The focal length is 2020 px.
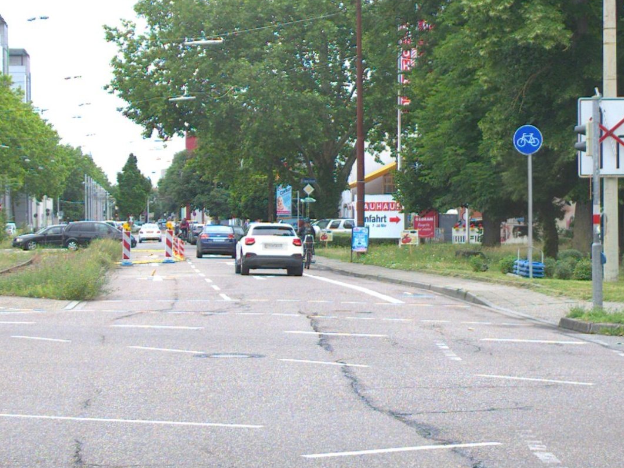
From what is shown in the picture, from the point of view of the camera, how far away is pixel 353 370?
821 inches

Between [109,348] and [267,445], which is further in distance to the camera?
[109,348]

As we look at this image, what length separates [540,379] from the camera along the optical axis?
1964cm

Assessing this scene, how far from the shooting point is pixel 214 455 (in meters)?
13.2

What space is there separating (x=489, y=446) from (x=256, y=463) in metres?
1.80

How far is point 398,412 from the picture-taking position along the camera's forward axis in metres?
16.3

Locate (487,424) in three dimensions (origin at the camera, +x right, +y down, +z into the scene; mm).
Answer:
(1336, 1443, 15305)

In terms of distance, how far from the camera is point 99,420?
15.6 meters

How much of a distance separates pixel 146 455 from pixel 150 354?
10049 mm

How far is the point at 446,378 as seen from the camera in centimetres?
1984

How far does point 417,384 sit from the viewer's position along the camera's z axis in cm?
1908

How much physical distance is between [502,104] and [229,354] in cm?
4699

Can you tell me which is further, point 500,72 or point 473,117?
point 473,117

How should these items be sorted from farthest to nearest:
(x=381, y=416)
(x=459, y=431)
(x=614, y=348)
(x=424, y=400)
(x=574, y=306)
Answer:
1. (x=574, y=306)
2. (x=614, y=348)
3. (x=424, y=400)
4. (x=381, y=416)
5. (x=459, y=431)

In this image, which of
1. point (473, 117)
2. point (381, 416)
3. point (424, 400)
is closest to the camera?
point (381, 416)

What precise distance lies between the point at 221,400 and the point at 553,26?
41670mm

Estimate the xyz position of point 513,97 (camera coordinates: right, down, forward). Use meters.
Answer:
(6.32, -4.26, 63.38)

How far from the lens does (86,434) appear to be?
14489 millimetres

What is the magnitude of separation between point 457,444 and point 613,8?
5868cm

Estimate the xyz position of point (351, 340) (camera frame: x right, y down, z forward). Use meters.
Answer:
(0.53, 1.40, 26.75)

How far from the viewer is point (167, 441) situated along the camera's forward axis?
1408cm

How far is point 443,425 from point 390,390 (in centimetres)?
325

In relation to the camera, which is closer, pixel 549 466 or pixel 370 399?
pixel 549 466
